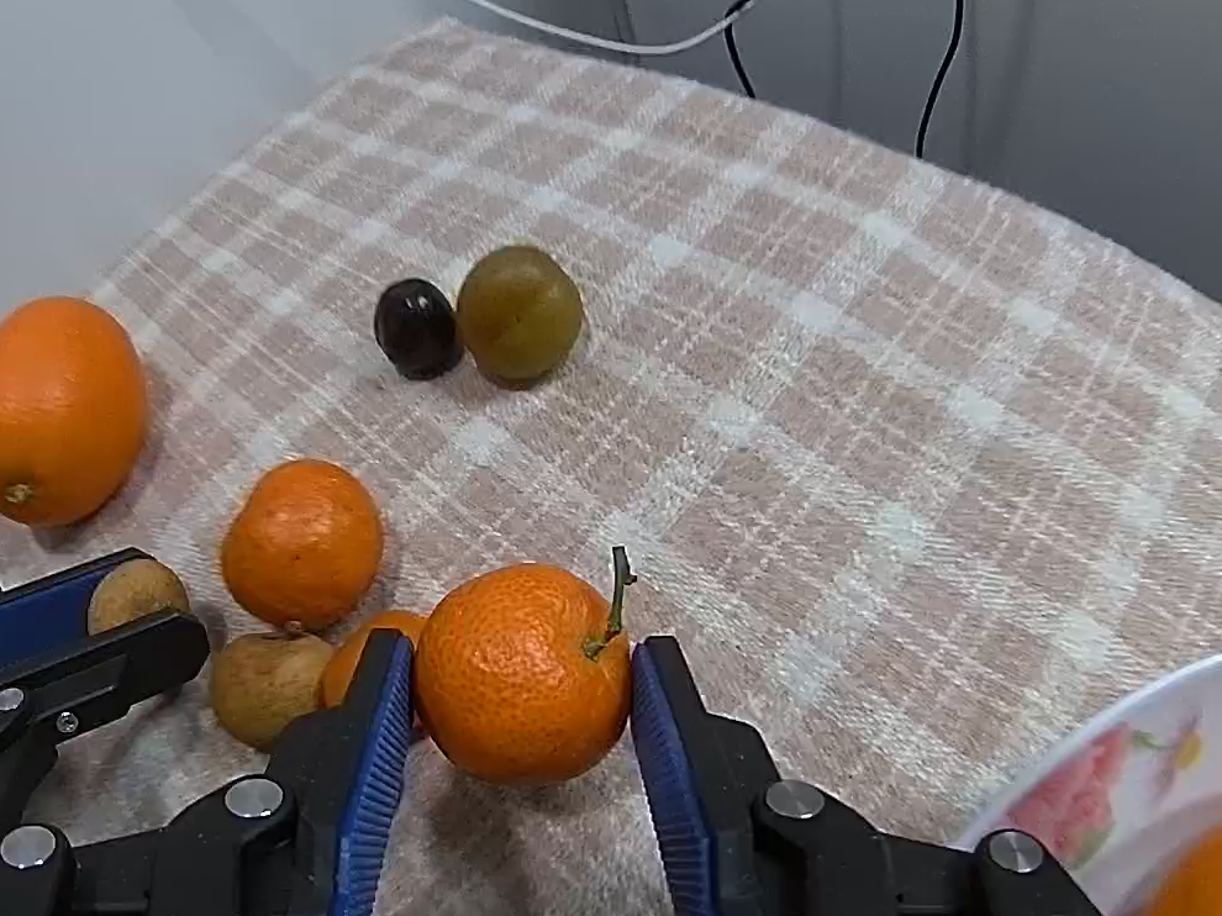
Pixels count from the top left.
Hey, quick one: is the big orange near (525, 661) or the large orange near (52, 393) the smaller object in real life?
A. the large orange B. the big orange
Answer:
B. the big orange
Left or right: in which direction does the large orange near (52, 393) need to move to be horizontally centred, with the camera kept still?
A. right B. left
Answer:
A. right
how far and which way, in camera directions (left/right, up/down, forward/back), is the large orange near (52, 393) from the big orange near (525, 661)?
A. left 13.4 centimetres, down 4.9 centimetres and forward 7.8 centimetres B. right 13.4 centimetres, down 4.9 centimetres and forward 7.8 centimetres C. right 13.4 centimetres, up 4.9 centimetres and forward 7.8 centimetres D. left 13.4 centimetres, up 4.9 centimetres and forward 7.8 centimetres
Answer:
D. left 13.4 centimetres, up 4.9 centimetres and forward 7.8 centimetres
